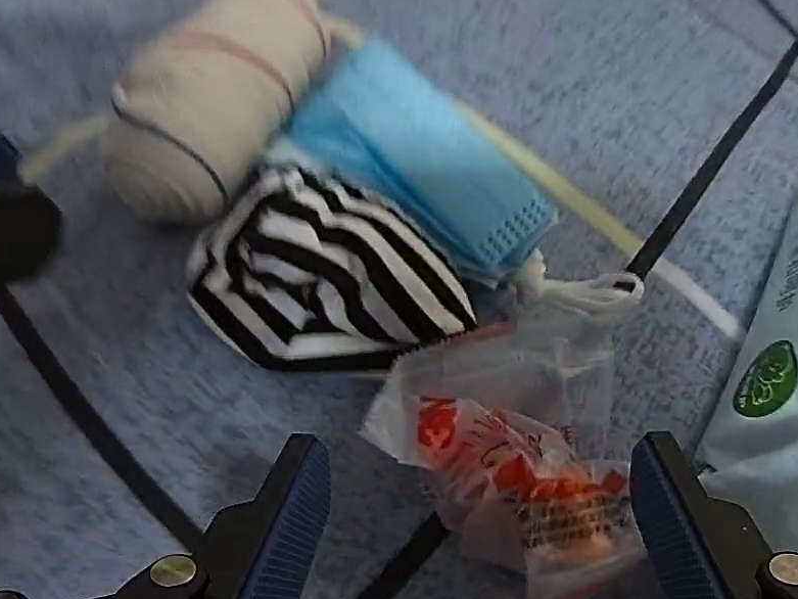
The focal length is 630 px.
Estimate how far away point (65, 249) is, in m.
0.162
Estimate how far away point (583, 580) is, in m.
0.134
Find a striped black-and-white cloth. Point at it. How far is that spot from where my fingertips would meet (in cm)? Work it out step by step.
Where the fingertips would meet: pixel (481, 456), depth ~ 12.9 cm
Striped black-and-white cloth: pixel (316, 273), depth ~ 14.3 cm
Forward = object depth - fingertip depth = 14.3 - 12.9 = 1.4 cm
Right of the fingertips ~ -3.8 cm
Down from the fingertips ~ -3.9 cm
Distance = sqrt(forward**2 + right**2 + down**2) = sqrt(1.4**2 + (-3.8)**2 + (-3.9)**2) = 5.6 cm
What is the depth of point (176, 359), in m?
0.155
